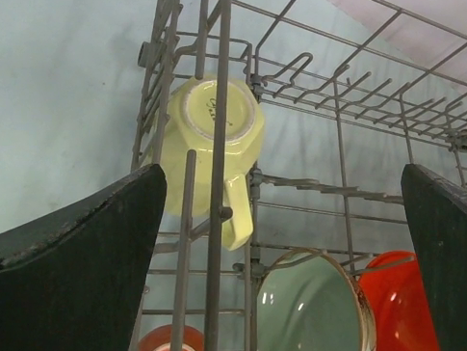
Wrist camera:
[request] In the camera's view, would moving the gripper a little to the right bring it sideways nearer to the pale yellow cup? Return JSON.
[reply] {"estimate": "no"}
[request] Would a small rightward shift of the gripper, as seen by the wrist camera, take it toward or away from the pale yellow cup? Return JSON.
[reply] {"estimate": "away from"}
